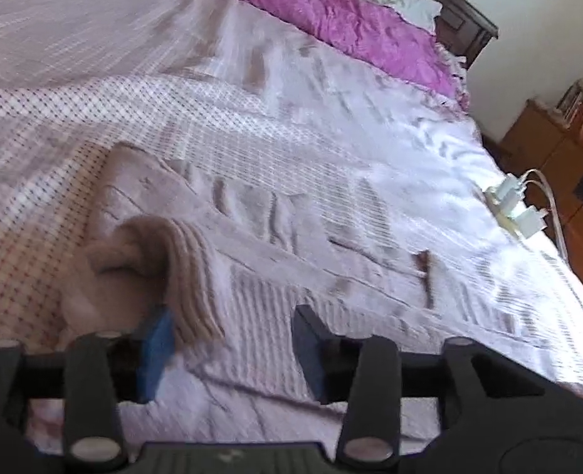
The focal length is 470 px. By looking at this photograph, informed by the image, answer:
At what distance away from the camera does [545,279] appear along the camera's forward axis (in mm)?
771

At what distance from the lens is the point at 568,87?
2.384 meters

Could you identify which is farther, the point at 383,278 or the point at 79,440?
the point at 383,278

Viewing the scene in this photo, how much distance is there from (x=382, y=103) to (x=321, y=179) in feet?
2.421

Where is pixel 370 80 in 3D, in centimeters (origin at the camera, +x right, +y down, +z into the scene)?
(25.9, -48.6, 139.8)

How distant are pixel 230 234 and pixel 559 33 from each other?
2.721m

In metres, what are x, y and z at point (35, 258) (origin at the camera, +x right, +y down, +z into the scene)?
(-0.127, 0.012, 0.207)

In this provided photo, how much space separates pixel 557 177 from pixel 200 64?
6.894 feet

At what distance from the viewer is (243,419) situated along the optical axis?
21.1 centimetres

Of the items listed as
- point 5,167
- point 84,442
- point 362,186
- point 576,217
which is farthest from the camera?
point 576,217

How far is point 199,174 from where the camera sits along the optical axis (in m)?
0.348

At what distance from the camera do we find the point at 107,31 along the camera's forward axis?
53.4 centimetres

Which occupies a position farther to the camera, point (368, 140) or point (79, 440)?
point (368, 140)

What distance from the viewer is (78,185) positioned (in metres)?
0.269

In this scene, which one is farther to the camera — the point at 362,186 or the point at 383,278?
the point at 362,186

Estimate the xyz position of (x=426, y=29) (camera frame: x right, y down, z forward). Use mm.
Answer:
(657, -947, 1964)

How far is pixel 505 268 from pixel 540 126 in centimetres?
206.5

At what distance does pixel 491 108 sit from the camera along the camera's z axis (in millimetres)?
2427

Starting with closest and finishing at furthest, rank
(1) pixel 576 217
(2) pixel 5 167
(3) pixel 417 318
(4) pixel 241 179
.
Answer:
(2) pixel 5 167 < (3) pixel 417 318 < (4) pixel 241 179 < (1) pixel 576 217

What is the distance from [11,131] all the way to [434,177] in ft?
2.435

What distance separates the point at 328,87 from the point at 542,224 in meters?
0.578

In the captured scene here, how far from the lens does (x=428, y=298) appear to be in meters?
0.431

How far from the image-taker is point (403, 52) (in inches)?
65.97
